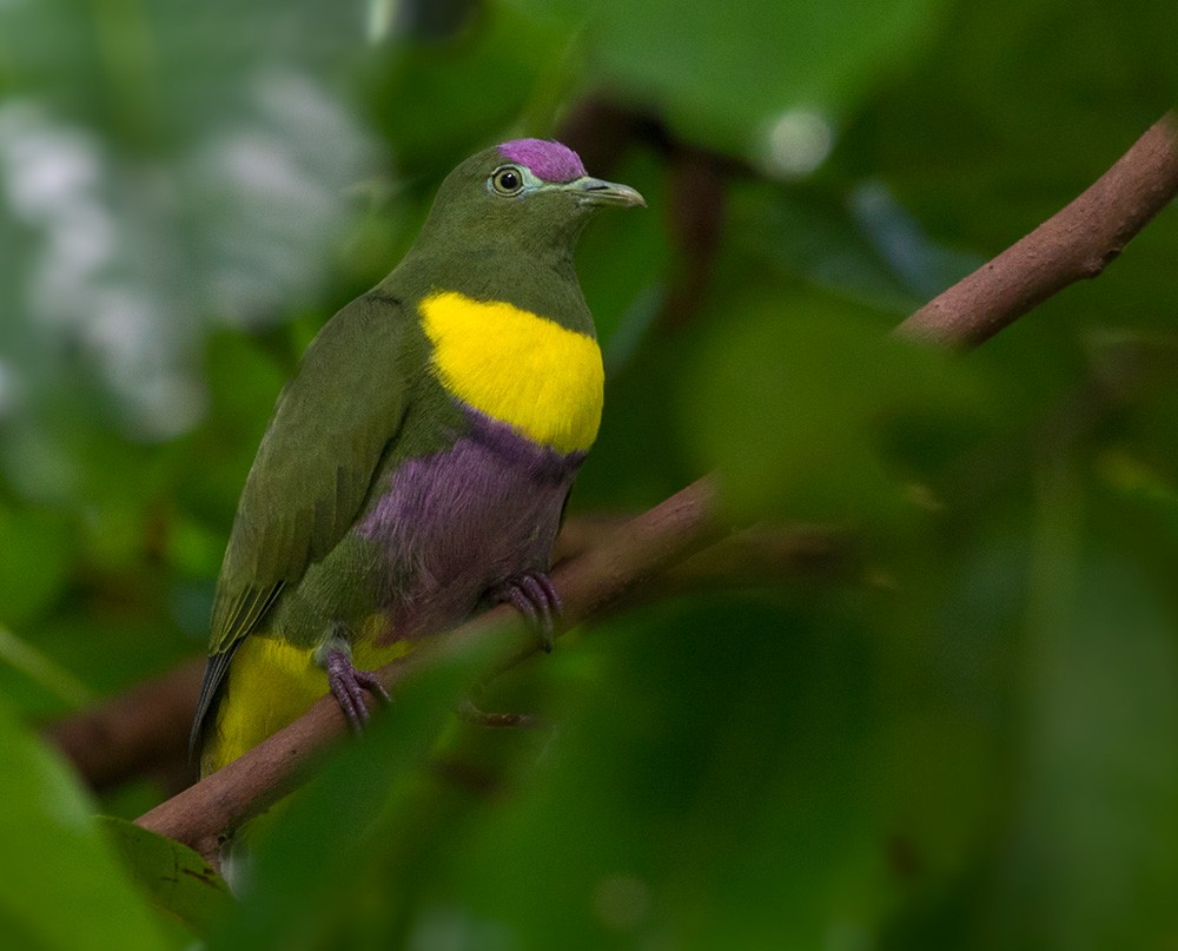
what depth is the bird at (417, 454) at
No need to be exact. Reply in plain English.
=> The estimated depth of the bird at (417, 454) from the camera is 60 cm.
Work out how far the spot at pixel (1021, 309) is from the camera's viewpoint. No need to be exact. Reply in plain English.
=> The estimated depth of the spot at pixel (1021, 309) from the camera is 41 cm.
Depth reading at the spot at pixel (17, 780)? No need to be exact. Reply in plain English.
=> Seen from the camera, the spot at pixel (17, 780) lies at a depth of 36 cm.
